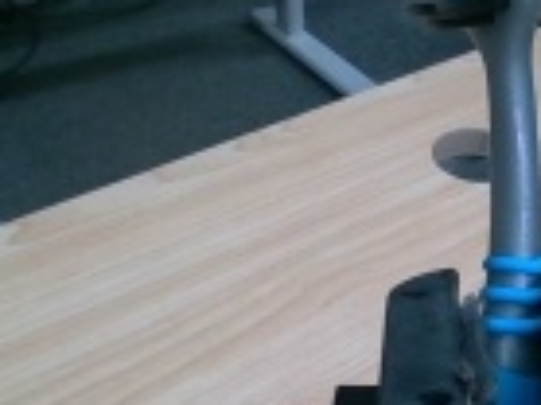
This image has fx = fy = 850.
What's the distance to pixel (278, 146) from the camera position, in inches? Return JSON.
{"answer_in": 18}
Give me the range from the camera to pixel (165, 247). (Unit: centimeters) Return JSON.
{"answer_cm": 40}
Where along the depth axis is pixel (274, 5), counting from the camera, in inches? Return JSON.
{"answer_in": 81}
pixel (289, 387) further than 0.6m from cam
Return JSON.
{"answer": false}
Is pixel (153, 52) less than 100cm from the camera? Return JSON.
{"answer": false}
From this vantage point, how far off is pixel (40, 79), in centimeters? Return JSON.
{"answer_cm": 181}
